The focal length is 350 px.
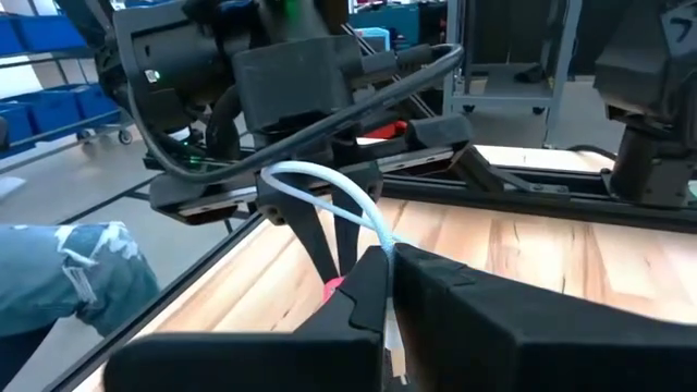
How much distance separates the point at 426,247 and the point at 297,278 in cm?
11.7

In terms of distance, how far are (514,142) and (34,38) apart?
3.36m

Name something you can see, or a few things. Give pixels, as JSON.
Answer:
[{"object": "white cable", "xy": [331, 196]}]

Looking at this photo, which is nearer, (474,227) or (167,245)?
(474,227)

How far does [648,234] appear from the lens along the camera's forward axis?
307 mm

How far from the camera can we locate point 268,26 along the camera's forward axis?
0.670ft

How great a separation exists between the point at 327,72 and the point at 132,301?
74.4 centimetres

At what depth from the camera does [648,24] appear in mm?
262

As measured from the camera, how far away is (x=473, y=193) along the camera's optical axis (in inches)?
14.35

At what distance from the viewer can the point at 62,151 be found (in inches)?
113.84

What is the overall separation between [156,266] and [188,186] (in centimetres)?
153.6

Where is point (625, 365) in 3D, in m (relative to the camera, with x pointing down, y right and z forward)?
(0.017, 0.027, 0.035)

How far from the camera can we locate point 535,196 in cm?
34.3

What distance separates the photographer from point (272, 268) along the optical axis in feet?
1.02

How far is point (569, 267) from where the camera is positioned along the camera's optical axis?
282 mm

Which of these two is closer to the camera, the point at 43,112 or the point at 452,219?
the point at 452,219

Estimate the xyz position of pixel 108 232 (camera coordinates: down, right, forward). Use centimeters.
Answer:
(6.9, -47.4, 69.0)

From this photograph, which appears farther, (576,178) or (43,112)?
(43,112)
